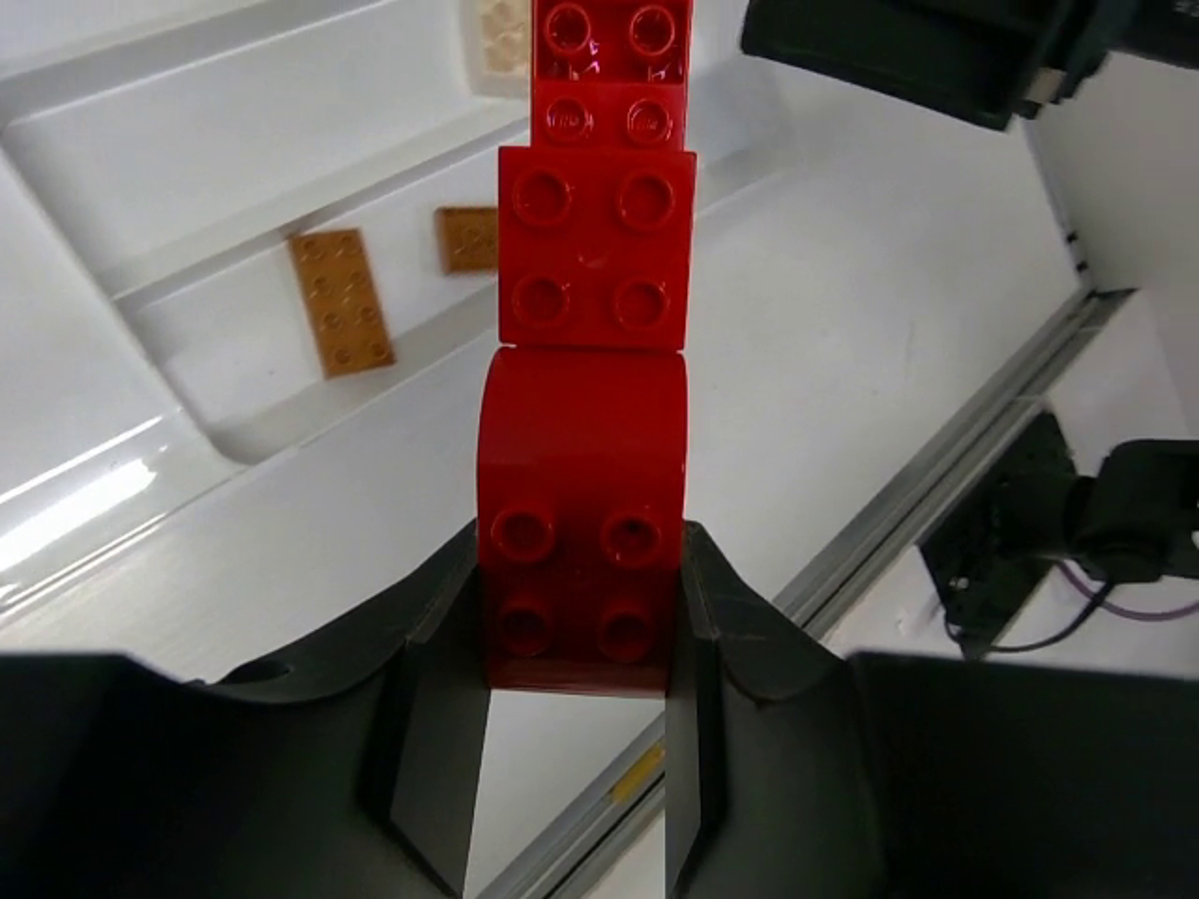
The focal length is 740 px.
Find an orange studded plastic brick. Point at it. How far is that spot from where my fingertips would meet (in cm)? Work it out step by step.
Where the fingertips would meet: at (569, 538), depth: about 14.9 cm
Orange studded plastic brick: at (330, 261), depth: about 32.6 cm
Ahead = object depth - fingertip depth = 32.6 - 14.9 = 17.7 cm
Right of the fingertips: about -11.4 cm
Down from the fingertips: about -10.3 cm
Total distance = sqrt(ahead^2 + right^2 + down^2) = sqrt(17.7^2 + (-11.4)^2 + (-10.3)^2) = 23.4 cm
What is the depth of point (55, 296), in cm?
28.5
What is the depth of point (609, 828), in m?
0.41
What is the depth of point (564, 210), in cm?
11.5
